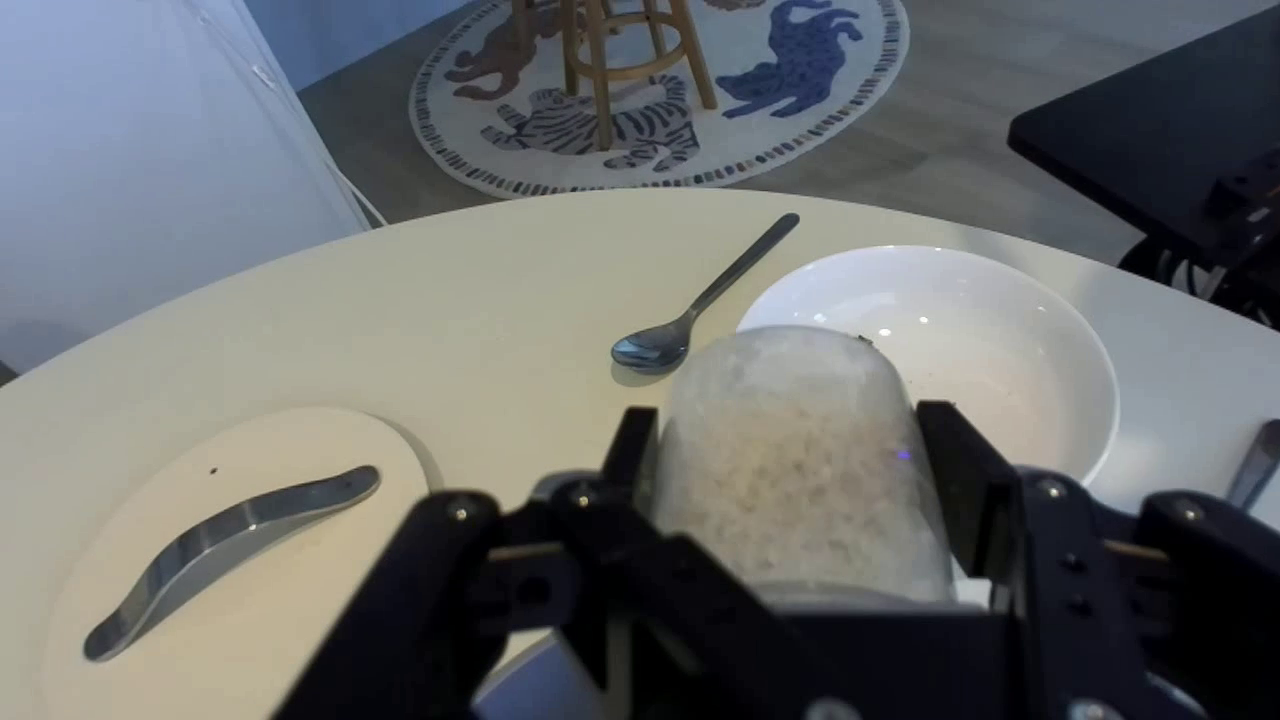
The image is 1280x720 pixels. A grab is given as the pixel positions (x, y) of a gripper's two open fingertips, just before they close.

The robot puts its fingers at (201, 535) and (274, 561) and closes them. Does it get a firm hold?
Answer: Yes

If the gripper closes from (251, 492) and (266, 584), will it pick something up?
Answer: Yes

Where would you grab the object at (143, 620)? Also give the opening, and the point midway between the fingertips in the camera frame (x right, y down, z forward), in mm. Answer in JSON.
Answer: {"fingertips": [[201, 516], [245, 603]], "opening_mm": 69, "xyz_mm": [-224, 103, 388]}

